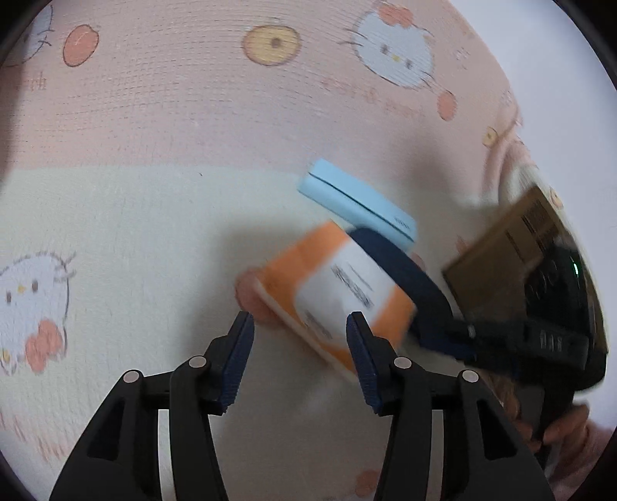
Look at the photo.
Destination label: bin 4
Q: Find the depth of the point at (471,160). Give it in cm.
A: 42.0 cm
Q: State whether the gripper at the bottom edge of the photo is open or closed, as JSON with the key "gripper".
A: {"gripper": "open"}
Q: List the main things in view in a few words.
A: Light blue case, navy case, orange-and-white item, cardboard box, cat-print cloth
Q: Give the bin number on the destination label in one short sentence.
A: The destination is bin 4.
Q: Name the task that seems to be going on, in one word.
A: Packing
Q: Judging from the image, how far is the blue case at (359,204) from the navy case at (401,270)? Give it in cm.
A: 8.8 cm
